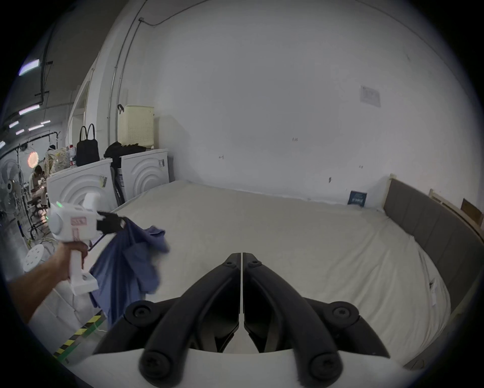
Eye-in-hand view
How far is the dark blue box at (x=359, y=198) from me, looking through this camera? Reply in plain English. Roughly 992 mm.
